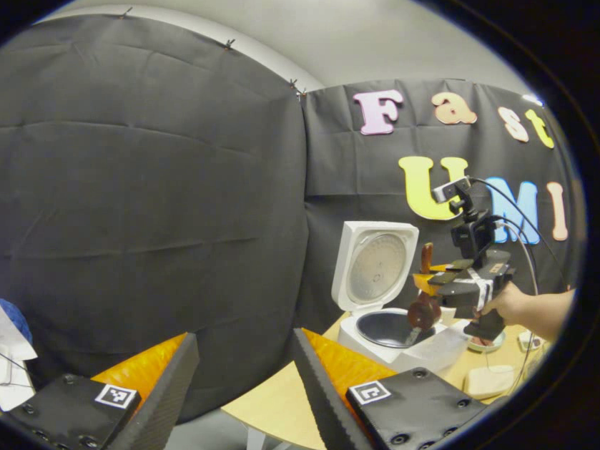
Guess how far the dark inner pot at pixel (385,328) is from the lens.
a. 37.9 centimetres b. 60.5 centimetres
b
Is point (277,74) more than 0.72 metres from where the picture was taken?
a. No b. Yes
b
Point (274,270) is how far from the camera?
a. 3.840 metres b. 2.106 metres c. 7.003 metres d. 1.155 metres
d
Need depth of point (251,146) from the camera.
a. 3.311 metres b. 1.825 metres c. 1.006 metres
c
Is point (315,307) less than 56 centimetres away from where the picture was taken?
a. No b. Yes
a
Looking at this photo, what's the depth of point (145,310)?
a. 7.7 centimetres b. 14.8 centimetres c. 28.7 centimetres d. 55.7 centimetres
d
